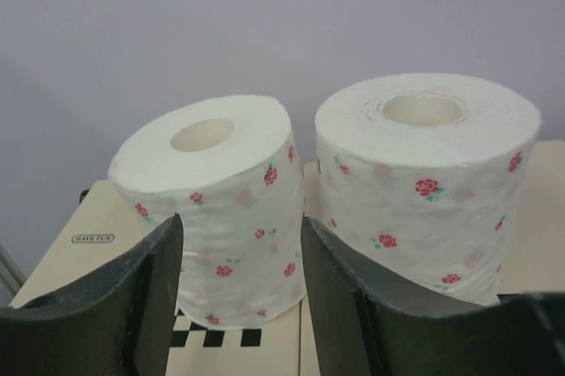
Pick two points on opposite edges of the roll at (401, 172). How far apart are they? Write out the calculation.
Real span ~ 9.8 cm
Edges: (318, 153), (516, 200)
Span in pixels = sqrt((516 - 318)**2 + (200 - 153)**2) = 204 px
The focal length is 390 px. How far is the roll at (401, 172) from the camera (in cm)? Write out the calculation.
Depth = focal length * real span / span in pixels = 390 * 9.8 / 204 = 18.7 cm
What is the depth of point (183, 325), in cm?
25.8
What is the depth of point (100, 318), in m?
0.067
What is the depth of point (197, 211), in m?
0.192
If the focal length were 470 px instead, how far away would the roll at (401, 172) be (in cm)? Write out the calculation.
Depth = focal length * real span / span in pixels = 470 * 9.8 / 204 = 22.6 cm
